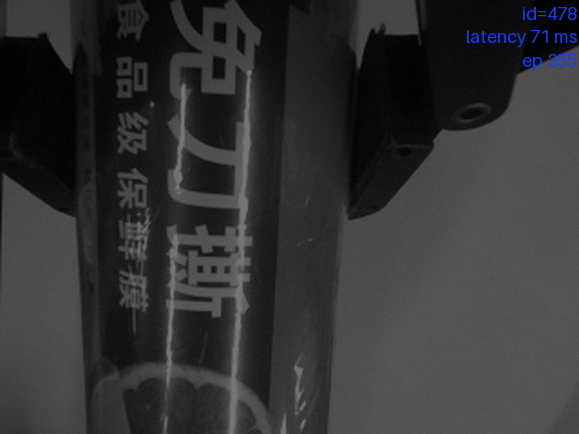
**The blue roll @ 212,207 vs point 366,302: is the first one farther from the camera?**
no

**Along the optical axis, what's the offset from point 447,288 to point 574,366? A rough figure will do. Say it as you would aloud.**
seven centimetres

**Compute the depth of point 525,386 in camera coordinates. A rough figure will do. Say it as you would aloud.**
thirty-eight centimetres

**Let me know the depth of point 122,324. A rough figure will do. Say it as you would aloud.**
seven centimetres

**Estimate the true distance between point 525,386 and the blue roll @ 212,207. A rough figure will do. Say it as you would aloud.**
forty-three centimetres

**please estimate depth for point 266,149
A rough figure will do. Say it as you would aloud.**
seven centimetres

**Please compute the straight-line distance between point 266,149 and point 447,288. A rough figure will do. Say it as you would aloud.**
twenty-nine centimetres

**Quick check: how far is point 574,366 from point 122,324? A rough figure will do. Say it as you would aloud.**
forty-five centimetres

